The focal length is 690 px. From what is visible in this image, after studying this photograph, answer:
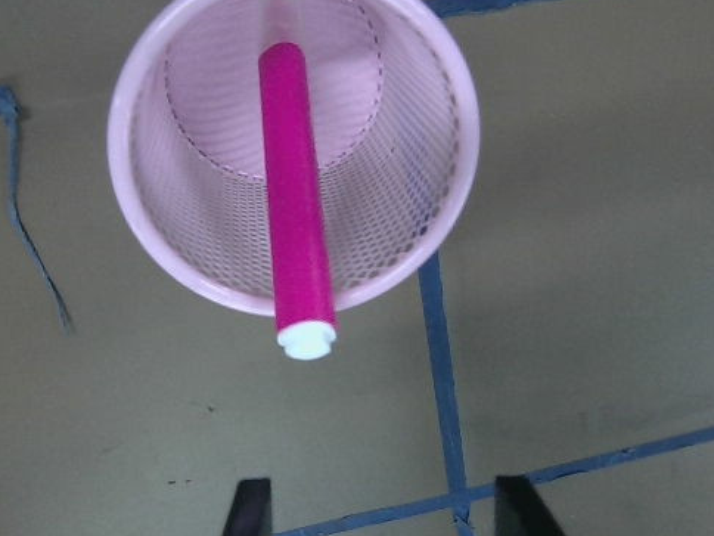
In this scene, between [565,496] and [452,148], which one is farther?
[565,496]

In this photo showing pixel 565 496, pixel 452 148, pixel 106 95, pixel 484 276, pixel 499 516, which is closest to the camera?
pixel 499 516

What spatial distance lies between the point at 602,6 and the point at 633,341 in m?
0.160

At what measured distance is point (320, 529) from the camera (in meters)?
0.362

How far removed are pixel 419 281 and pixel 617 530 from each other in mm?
213

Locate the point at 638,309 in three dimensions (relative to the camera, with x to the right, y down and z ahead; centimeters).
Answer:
(13.3, 2.0, 33.0)

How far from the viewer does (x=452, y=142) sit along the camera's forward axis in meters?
0.180

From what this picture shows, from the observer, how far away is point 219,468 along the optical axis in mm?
332

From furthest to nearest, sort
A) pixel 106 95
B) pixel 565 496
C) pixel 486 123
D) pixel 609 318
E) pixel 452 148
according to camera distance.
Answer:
pixel 565 496, pixel 609 318, pixel 486 123, pixel 106 95, pixel 452 148

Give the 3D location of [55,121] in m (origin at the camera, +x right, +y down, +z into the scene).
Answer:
(-0.110, -0.053, 0.246)

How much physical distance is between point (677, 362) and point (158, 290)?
25.5 centimetres

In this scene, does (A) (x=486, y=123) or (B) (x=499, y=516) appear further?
(A) (x=486, y=123)

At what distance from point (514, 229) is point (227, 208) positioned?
0.131m

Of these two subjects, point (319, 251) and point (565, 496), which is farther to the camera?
point (565, 496)

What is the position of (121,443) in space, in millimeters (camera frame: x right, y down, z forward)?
(-109, 82, 316)

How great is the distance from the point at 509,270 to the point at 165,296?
5.92 inches

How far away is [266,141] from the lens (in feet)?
0.657

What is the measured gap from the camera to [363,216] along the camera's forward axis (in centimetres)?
21.9

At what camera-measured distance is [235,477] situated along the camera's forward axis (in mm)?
336

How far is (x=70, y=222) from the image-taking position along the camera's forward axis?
26.4cm

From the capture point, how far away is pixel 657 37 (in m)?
0.270

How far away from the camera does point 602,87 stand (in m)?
0.276

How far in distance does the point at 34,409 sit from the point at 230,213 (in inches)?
5.83
